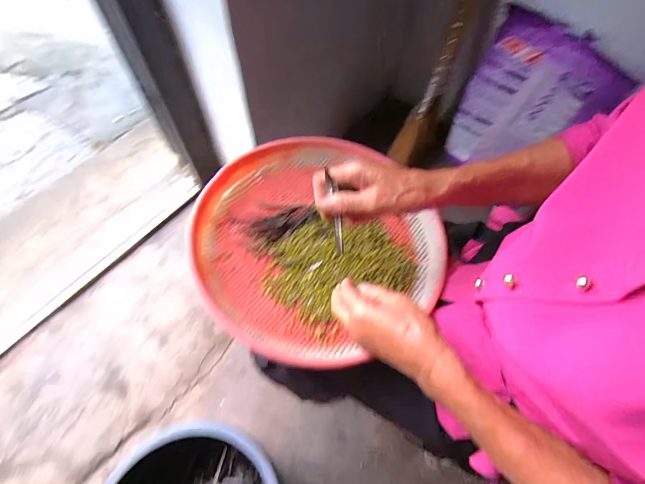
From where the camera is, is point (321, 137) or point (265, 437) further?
point (265, 437)

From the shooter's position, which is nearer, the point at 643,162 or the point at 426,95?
the point at 643,162

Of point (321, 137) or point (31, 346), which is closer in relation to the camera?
point (321, 137)

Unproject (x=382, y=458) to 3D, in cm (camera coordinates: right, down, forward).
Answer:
(13.3, 48.0, 73.1)

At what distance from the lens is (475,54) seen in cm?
91.2

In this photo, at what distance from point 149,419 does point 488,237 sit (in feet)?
2.540

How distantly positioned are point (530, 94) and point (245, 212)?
890 mm

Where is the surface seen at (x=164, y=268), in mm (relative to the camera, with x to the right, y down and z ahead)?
(-408, 67, 845)

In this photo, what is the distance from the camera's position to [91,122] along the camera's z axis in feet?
4.011

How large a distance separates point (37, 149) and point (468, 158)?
1486 millimetres

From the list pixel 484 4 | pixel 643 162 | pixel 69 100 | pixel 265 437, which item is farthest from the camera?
pixel 69 100

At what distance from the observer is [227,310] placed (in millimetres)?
419

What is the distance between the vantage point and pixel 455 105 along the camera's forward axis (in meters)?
1.023

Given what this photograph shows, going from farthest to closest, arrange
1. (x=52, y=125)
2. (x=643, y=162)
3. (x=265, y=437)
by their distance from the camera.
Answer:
1. (x=52, y=125)
2. (x=265, y=437)
3. (x=643, y=162)

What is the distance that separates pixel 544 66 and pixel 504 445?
97.0cm

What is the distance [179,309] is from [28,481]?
16.08 inches

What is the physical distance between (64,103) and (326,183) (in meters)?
1.534

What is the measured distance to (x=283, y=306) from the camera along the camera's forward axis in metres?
0.433

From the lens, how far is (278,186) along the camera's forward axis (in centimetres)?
53.2

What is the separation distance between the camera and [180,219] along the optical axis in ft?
2.952

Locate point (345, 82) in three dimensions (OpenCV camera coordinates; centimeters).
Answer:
(6.5, -44.7, 90.2)

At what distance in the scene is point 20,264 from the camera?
2.903 feet

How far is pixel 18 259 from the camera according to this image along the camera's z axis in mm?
889
